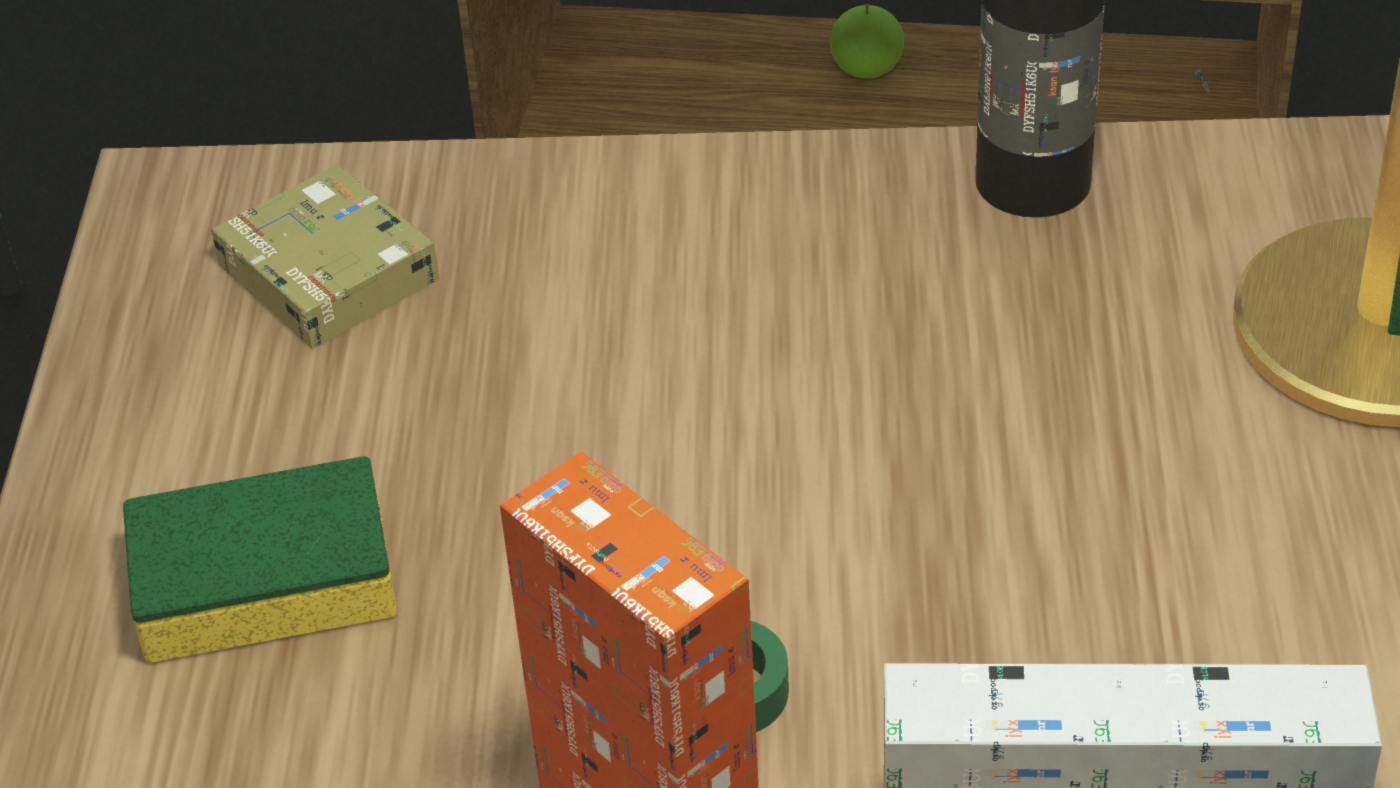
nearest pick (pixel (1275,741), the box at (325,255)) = pixel (1275,741)
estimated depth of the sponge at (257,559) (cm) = 114.2
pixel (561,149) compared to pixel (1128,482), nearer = pixel (1128,482)
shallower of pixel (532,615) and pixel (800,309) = pixel (532,615)
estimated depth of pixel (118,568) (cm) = 118.8
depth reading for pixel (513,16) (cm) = 234.1
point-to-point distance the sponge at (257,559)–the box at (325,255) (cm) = 21.3
